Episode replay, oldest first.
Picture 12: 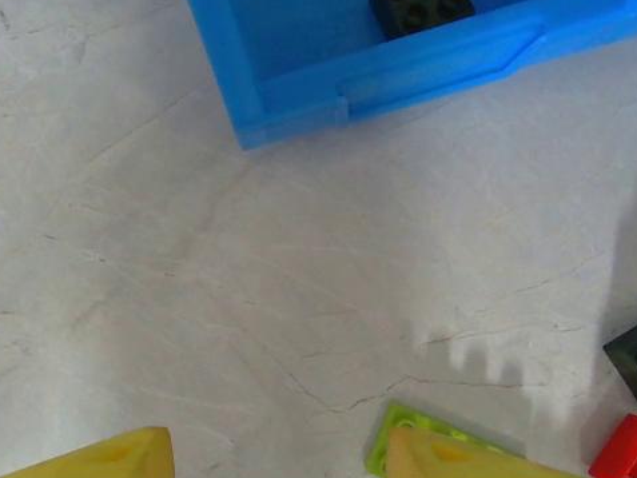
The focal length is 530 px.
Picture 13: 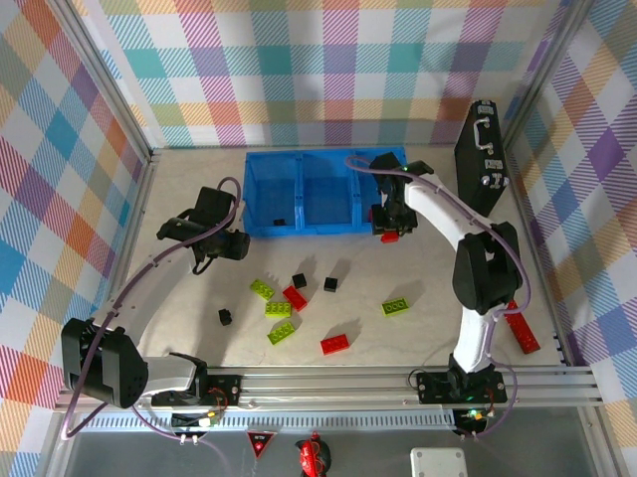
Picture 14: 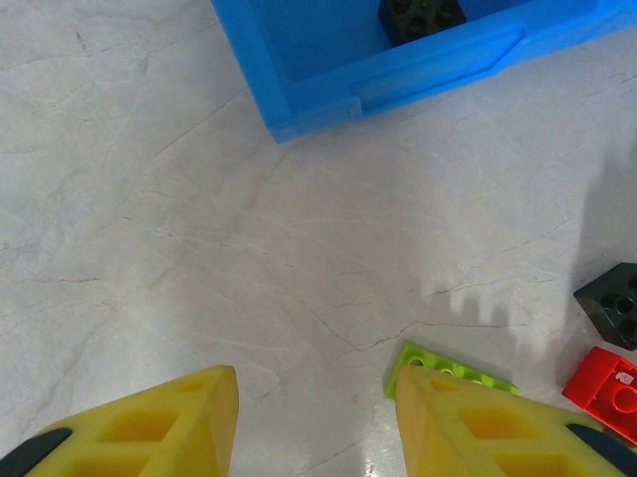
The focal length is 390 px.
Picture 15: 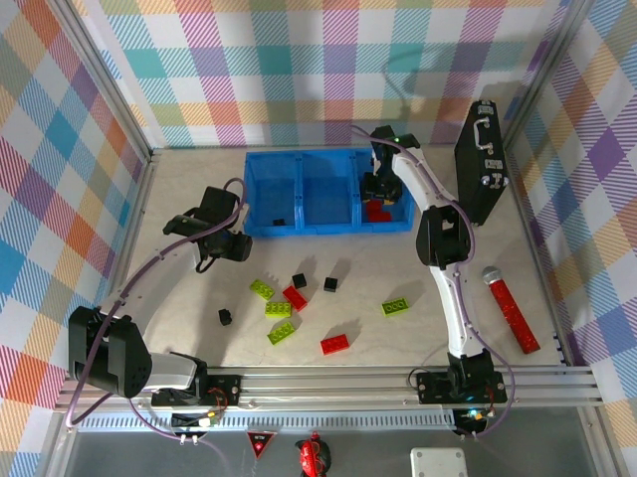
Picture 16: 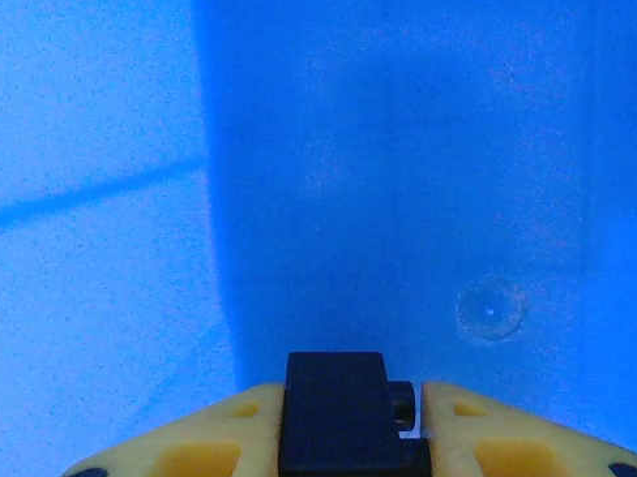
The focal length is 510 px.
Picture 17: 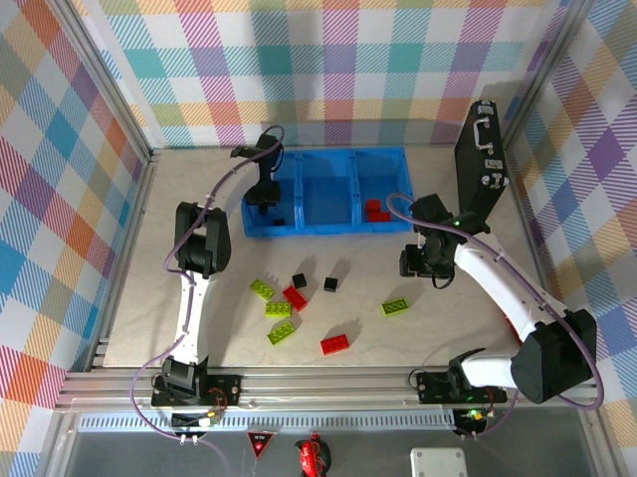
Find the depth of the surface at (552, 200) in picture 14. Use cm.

21.0 cm.

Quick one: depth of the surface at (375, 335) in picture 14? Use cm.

21.7 cm.

